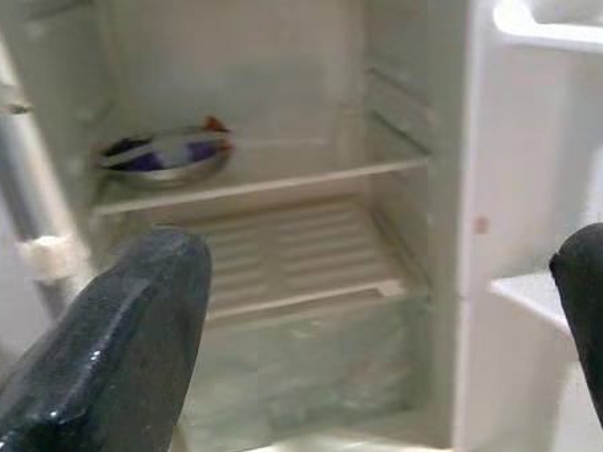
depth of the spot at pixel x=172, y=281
8.0 centimetres

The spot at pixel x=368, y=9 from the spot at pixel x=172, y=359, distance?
74.0 centimetres

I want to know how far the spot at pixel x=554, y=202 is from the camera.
39.8 centimetres

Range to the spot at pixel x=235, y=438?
74.0 centimetres

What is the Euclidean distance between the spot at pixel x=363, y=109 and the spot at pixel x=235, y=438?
50.5 centimetres

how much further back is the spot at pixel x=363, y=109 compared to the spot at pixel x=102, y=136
16.1 centimetres

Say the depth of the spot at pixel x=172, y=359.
8.2 centimetres

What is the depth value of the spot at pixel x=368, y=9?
74.1 centimetres

